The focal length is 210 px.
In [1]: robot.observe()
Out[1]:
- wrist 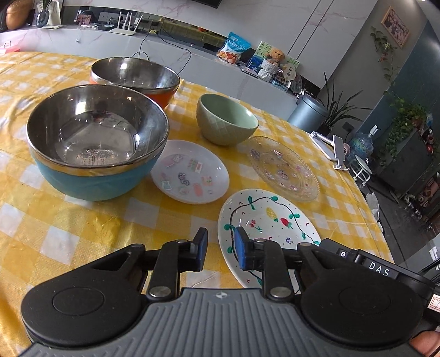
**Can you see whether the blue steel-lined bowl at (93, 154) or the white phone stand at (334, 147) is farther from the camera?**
white phone stand

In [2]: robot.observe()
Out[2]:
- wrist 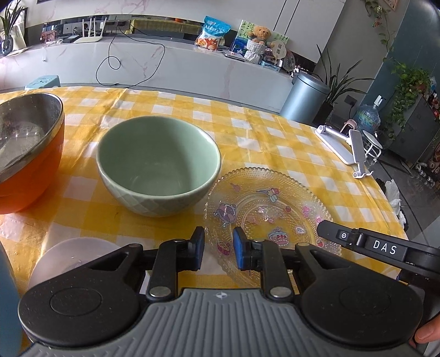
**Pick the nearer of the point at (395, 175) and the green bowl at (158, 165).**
green bowl at (158, 165)

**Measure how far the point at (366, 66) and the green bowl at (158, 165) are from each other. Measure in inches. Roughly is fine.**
84

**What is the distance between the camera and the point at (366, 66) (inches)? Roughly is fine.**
52

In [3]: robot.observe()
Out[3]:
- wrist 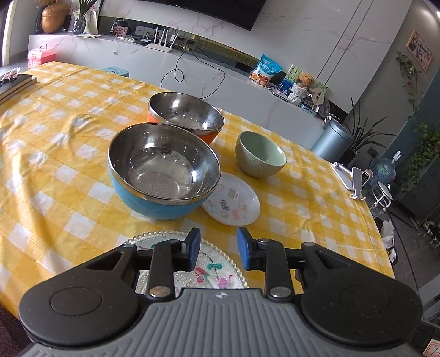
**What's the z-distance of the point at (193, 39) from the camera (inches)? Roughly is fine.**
52

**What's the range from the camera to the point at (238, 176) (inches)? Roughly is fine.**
13

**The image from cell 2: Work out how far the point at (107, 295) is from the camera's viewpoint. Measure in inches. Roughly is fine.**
2

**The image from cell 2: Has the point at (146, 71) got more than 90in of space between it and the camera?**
No

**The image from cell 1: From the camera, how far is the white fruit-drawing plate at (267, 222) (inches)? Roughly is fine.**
9

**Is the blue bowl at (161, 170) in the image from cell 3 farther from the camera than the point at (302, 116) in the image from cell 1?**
No

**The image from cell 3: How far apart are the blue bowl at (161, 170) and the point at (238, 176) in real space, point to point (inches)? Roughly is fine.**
6

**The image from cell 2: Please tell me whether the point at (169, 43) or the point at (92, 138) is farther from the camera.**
point at (169, 43)

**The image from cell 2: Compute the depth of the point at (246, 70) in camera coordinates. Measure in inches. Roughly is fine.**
46

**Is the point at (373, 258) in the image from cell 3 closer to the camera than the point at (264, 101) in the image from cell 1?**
Yes

